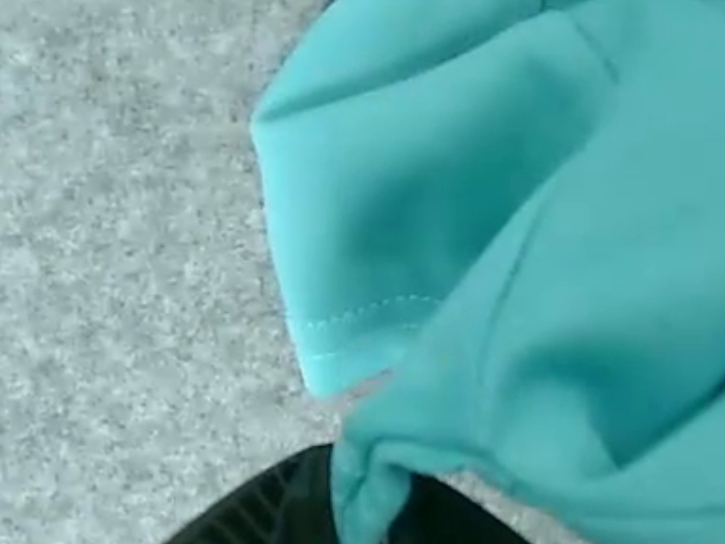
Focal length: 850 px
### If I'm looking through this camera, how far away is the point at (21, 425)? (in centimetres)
16.8

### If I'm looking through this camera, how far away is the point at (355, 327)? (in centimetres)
14.2

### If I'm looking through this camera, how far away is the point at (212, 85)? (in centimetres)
14.9

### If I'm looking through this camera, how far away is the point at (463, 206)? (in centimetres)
13.4

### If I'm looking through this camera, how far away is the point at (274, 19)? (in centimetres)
14.5

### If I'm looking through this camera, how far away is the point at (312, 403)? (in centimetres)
16.2

